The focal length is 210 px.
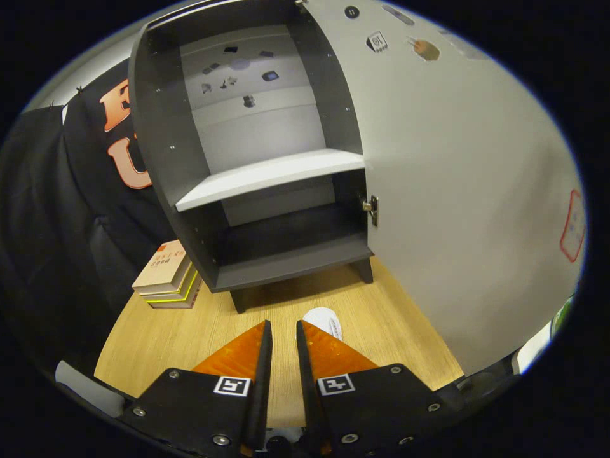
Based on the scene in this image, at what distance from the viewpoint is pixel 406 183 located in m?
0.231

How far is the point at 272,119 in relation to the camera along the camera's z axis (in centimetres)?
46.9

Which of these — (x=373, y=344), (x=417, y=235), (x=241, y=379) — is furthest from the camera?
(x=373, y=344)

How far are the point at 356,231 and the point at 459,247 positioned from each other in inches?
12.78

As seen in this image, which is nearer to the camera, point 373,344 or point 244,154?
point 373,344

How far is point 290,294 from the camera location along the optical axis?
1.557 feet

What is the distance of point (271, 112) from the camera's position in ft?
1.503

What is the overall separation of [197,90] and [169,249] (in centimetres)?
55.9

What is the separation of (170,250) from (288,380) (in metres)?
0.539

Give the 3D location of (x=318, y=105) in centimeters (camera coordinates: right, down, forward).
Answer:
(4.3, -37.2, 45.9)

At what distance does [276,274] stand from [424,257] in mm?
266

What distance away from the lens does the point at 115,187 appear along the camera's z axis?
0.571m

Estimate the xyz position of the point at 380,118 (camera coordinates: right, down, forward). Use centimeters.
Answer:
(10.2, -16.4, 22.3)

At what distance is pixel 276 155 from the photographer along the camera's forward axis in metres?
0.521

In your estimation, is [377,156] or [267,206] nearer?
[377,156]

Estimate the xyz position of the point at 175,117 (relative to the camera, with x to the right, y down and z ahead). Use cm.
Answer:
(-25.7, -27.0, 30.9)

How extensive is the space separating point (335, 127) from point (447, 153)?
33.5 centimetres

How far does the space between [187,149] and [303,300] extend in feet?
1.514

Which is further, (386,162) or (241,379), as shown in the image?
(386,162)

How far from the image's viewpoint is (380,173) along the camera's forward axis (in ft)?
0.939

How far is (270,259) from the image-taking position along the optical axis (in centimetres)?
43.5

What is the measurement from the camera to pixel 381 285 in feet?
1.477

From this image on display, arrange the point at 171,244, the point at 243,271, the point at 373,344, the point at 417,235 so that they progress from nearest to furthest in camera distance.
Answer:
the point at 417,235, the point at 373,344, the point at 243,271, the point at 171,244
